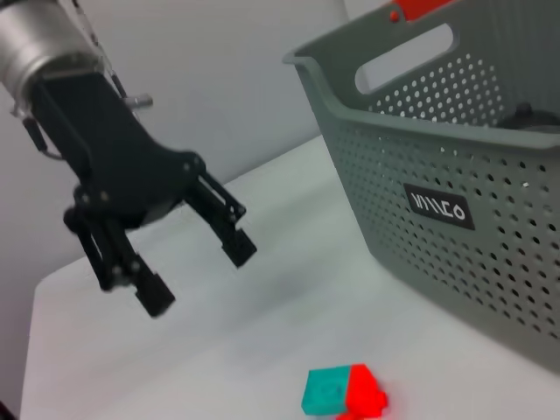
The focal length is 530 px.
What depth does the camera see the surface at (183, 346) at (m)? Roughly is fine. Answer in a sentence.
In camera coordinates, the surface at (183, 346) has a depth of 0.47 m.
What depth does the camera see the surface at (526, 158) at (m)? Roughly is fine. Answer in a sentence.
In camera coordinates, the surface at (526, 158) has a depth of 0.23 m.
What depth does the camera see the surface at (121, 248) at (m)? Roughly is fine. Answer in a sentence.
In camera coordinates, the surface at (121, 248) has a depth of 0.32 m.
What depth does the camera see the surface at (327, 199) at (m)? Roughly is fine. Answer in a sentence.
In camera coordinates, the surface at (327, 199) has a depth of 0.62 m.
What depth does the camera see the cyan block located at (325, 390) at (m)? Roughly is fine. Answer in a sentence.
In camera coordinates, the cyan block located at (325, 390) has a depth of 0.34 m.
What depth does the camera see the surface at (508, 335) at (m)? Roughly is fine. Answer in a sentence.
In camera coordinates, the surface at (508, 335) has a depth of 0.31 m.
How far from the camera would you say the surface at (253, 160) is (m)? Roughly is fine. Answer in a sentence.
From where the picture was taken, the surface at (253, 160) is about 0.83 m away.
